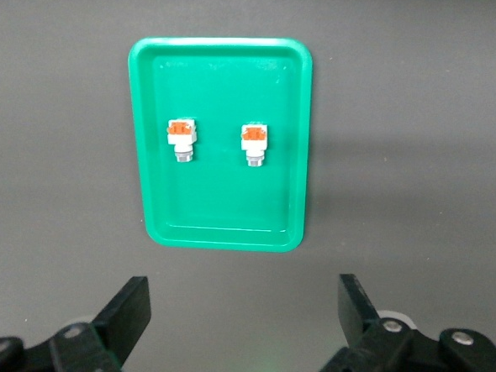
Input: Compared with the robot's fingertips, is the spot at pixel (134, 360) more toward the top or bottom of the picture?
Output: The spot at pixel (134, 360) is closer to the bottom edge than the robot's fingertips.
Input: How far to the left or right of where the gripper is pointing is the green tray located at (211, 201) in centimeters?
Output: 8 cm left, roughly.
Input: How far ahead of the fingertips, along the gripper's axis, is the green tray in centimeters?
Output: Still 39 cm.
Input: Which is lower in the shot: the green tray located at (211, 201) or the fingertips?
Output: In the shot, the fingertips appear lower than the green tray located at (211, 201).
